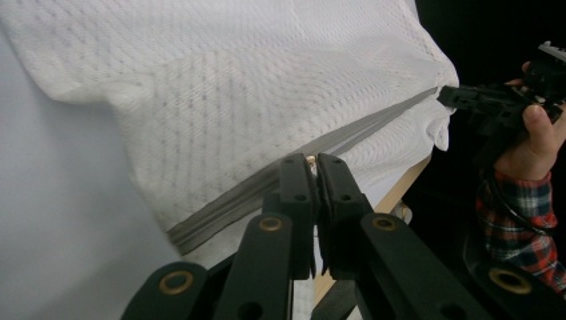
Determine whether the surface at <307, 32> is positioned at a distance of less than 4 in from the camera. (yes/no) no
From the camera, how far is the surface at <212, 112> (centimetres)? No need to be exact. 12 cm
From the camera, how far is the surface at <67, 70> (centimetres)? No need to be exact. 13 cm
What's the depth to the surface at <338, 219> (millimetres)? 79 mm
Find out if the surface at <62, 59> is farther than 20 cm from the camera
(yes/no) no
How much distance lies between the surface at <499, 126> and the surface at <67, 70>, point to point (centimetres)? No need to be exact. 38 cm
